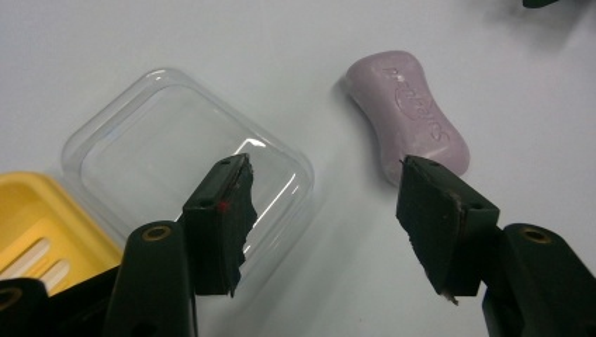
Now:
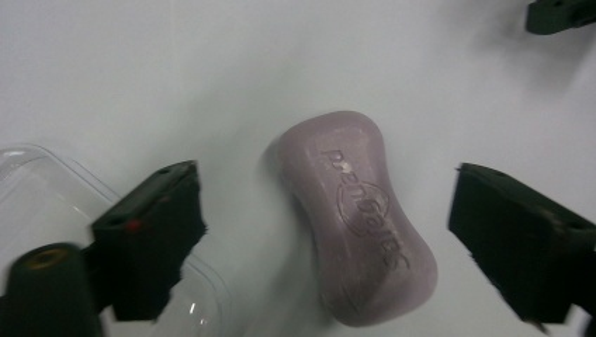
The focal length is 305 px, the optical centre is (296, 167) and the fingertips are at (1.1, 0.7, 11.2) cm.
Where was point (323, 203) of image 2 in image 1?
[384, 100]
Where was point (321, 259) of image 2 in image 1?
[381, 142]
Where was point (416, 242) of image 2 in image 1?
[453, 128]
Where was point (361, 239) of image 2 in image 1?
[414, 121]
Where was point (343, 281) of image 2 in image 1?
[403, 147]
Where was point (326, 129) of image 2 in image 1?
[385, 56]
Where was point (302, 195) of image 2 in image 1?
[368, 100]
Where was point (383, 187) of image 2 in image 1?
[426, 92]
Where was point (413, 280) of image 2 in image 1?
[454, 148]
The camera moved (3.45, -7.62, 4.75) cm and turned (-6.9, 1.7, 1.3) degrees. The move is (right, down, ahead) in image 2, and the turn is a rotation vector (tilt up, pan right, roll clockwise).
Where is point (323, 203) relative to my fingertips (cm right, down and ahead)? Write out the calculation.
Same point in image 1: (384, 100)
Lens distortion: small
With the camera's turn undone = (384, 100) rotated by (6.9, -1.7, -1.3) degrees = (375, 59)
Disparity in y = 59 - 203 = -144 px
Pixels from centre = 59 - 167 = -108 px
Depth = (focal length · move down - pixels from centre · move ahead) / disparity = (305 · (-7.62) - (-108) · 4.75) / (-144) = (-2324.1 - (-513)) / (-144) = -1811.1 / (-144) = 12.6 cm
Right of the camera = (x - centre x) · depth / focal length = (323 - 296) · 12.6 / 305 = 1.1 cm
Down from the camera = (y - centre y) · depth / focal length = (203 - 167) · 12.6 / 305 = 1.5 cm
Offset = (right, down, depth) - fingertips = (1.1, 1.5, 12.6) - (1.1, 0.7, 11.2) = (0.0, 0.8, 1.4) cm
Would closing now pinch that exact spot? maybe
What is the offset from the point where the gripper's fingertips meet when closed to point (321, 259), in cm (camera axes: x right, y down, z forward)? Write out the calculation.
Same point in image 1: (381, 142)
Lens distortion: small
With the camera's turn undone = (381, 142) rotated by (6.9, -1.7, -1.3) degrees = (372, 103)
Disparity in y = 103 - 259 = -156 px
Pixels from centre = 103 - 167 = -64 px
Depth = (focal length · move down - pixels from centre · move ahead) / disparity = (305 · (-7.62) - (-64) · 4.75) / (-156) = (-2324.1 - (-304)) / (-156) = -2020.1 / (-156) = 12.9 cm
Right of the camera = (x - centre x) · depth / focal length = (321 - 296) · 12.9 / 305 = 1.1 cm
Down from the camera = (y - centre y) · depth / focal length = (259 - 167) · 12.9 / 305 = 3.9 cm
Offset = (right, down, depth) - fingertips = (1.1, 3.9, 12.9) - (1.1, 0.7, 11.2) = (0.0, 3.2, 1.7) cm
Would closing now pinch that exact spot? no
